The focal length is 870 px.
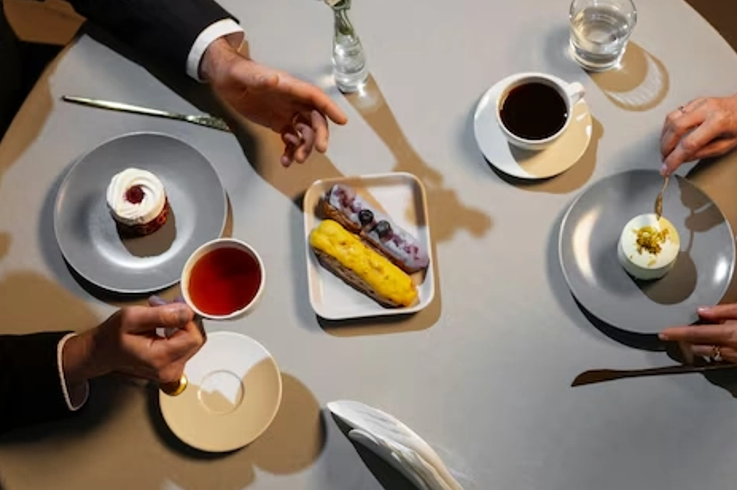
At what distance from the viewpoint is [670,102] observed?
60.4 inches

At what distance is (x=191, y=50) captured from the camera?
1.57 m

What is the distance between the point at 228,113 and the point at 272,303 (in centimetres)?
38

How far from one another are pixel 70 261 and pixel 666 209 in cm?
100

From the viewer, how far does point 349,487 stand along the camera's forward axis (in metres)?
1.35

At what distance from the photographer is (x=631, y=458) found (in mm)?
1332

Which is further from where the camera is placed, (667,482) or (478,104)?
(478,104)

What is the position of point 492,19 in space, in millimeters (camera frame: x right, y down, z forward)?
(234, -425, 1619)

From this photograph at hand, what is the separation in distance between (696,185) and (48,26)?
2113 millimetres

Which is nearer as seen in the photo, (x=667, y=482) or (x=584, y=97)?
(x=667, y=482)

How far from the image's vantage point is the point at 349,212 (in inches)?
57.2

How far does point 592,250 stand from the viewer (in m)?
1.45

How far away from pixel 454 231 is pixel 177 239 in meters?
0.47

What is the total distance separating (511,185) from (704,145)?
331 millimetres

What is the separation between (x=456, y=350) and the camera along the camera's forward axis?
1401mm

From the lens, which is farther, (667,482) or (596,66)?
(596,66)

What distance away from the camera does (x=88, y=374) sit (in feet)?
4.48

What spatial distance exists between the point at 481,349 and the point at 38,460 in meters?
0.71

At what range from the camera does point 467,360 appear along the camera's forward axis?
139 cm

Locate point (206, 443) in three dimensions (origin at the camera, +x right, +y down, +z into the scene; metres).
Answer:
(-0.25, 0.30, 1.36)

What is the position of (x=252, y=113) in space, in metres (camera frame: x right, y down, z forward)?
(-0.21, -0.24, 1.57)
